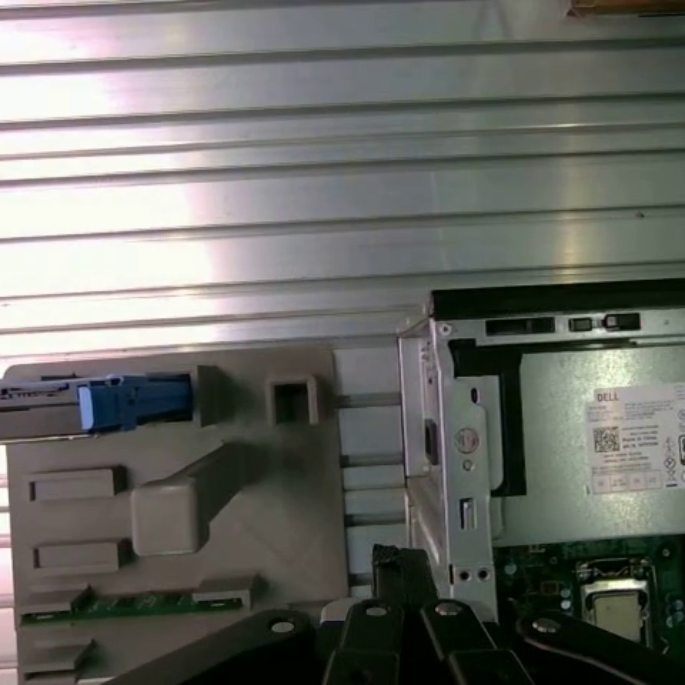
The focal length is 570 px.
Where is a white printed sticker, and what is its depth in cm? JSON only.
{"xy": [682, 434], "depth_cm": 22.5}
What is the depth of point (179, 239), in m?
0.381
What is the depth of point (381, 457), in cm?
37.9
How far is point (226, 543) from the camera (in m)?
0.368
